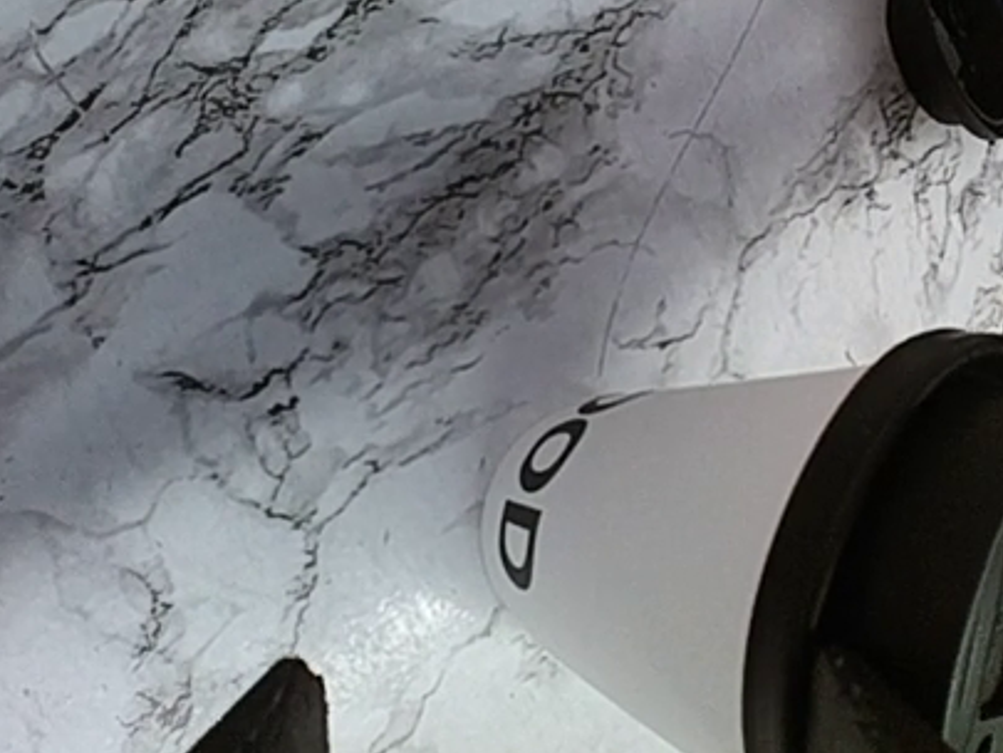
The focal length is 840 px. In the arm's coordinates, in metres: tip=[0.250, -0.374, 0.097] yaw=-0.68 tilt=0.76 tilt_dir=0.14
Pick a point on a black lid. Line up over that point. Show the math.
Black lid: at (927, 18)
Where the gripper would land: (335, 549)
Gap right in the picture ≈ 0.208 m
Gap up in the picture ≈ 0.156 m
Picture right, in the arm's axes = (cos(yaw), sin(yaw)) = (cos(-0.68), sin(-0.68)) = (0.778, -0.629)
Picture up, in the arm's axes = (-sin(yaw), cos(yaw)) = (0.629, 0.778)
Move = gap right * picture right + gap up * picture up = 0.208 * (0.778, -0.629) + 0.156 * (0.629, 0.778) = (0.260, -0.009) m
Target = tip + move = (0.250, -0.374) + (0.260, -0.009) = (0.510, -0.383) m
Distance to move = sqrt(0.260^2 + (-0.009)^2) = 0.260 m
Lined up before the move (within 0.02 m)? 0.260 >= 0.02, so no
